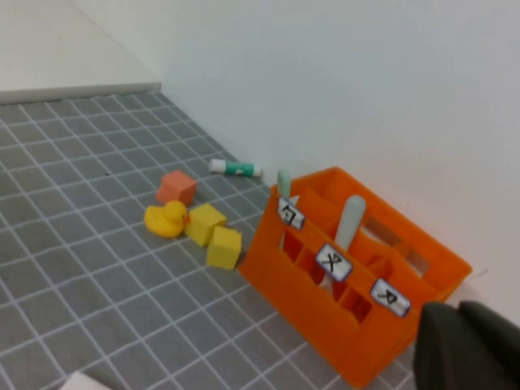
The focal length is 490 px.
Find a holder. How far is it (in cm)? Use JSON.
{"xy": [324, 313], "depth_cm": 52.2}
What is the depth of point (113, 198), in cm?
63.5
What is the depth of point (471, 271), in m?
0.54
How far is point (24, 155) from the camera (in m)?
0.65
